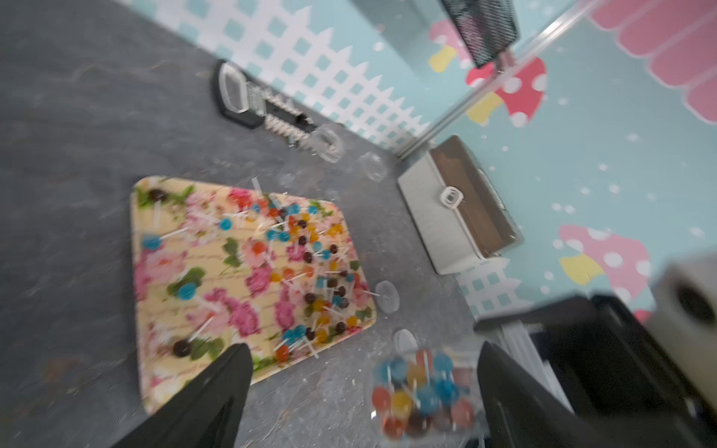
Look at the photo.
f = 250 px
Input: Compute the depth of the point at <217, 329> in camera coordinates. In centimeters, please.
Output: about 24.3 centimetres
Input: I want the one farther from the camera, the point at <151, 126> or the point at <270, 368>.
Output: the point at <151, 126>
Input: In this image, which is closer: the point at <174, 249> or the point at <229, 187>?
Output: the point at <174, 249>
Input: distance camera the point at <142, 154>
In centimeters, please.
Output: about 27.5 centimetres
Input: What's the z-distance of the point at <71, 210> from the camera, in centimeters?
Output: about 21.1 centimetres
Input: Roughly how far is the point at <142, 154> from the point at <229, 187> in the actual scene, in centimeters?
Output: about 9.0 centimetres
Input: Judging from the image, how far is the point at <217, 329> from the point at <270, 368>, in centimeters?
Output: about 6.4 centimetres
